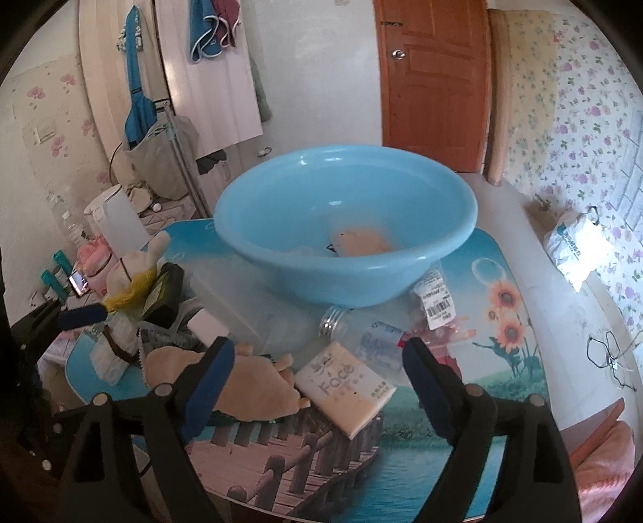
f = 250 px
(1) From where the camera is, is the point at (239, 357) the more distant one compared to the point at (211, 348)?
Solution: yes
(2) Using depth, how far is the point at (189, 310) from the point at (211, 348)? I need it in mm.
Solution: 166
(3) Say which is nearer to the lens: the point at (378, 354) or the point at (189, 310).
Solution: point at (378, 354)
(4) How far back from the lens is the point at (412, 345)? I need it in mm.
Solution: 98
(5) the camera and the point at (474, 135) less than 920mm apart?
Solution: no
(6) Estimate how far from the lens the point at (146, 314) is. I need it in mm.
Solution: 201
